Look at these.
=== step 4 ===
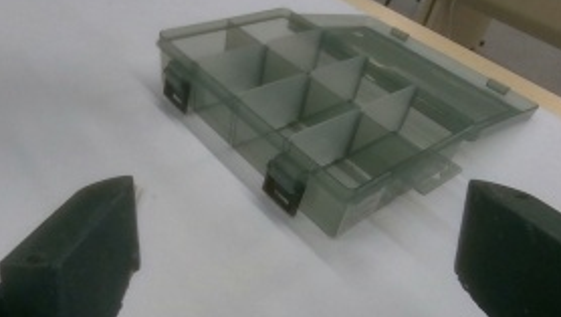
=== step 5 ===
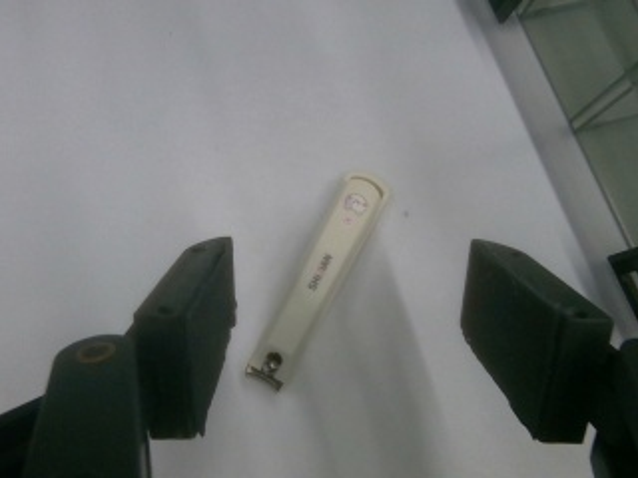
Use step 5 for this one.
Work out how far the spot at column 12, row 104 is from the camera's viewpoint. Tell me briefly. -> Roughly 14.2 centimeters from the viewpoint.
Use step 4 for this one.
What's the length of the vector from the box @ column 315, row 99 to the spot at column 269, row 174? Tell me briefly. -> Best guess: 8.1 centimeters.
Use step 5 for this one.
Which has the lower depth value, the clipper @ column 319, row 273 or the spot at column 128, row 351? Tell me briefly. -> Looks like the spot at column 128, row 351.
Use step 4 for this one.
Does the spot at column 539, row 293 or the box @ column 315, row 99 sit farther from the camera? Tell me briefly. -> I think the box @ column 315, row 99.
